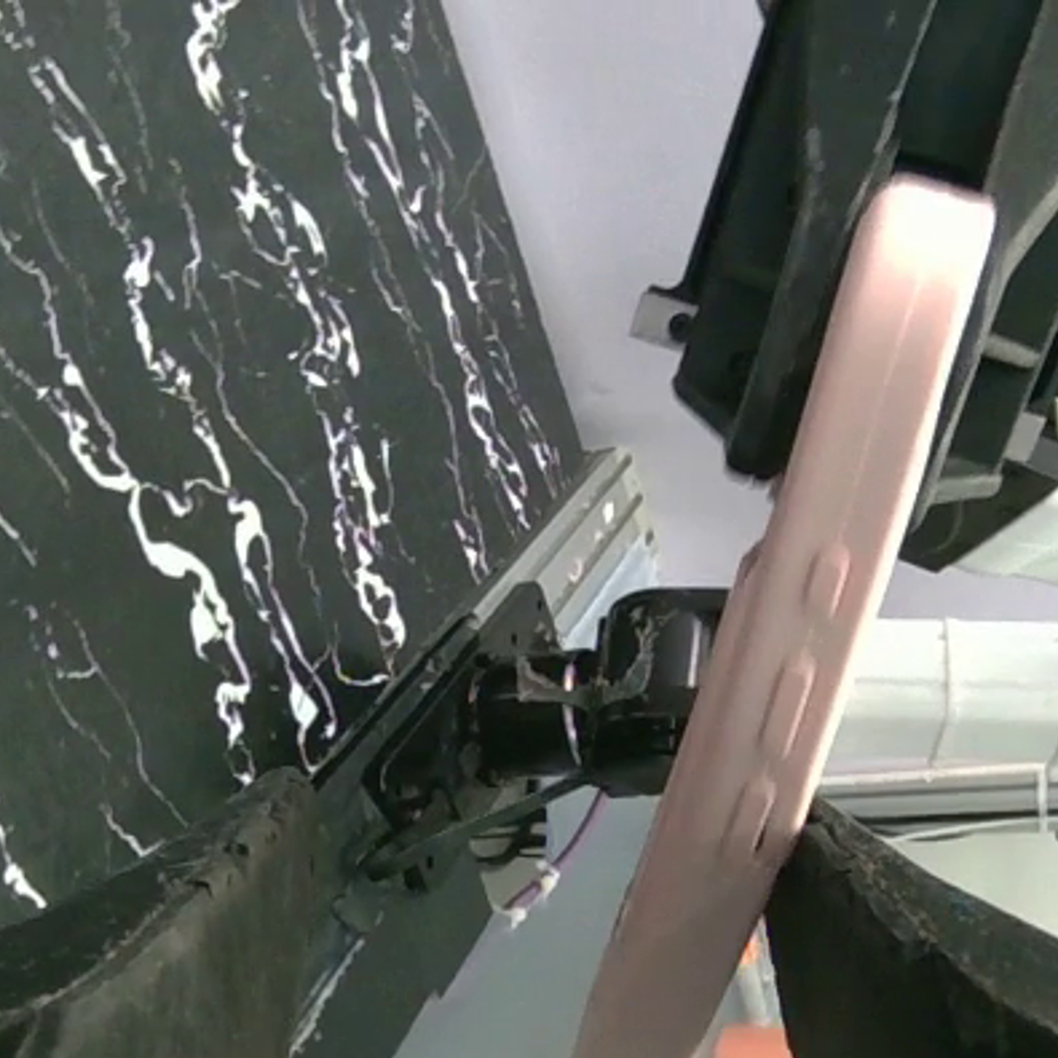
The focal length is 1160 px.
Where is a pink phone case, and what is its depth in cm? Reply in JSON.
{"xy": [812, 574], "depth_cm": 11.1}
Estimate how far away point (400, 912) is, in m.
0.514
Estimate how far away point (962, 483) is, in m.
0.199
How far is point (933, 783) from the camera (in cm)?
82.2
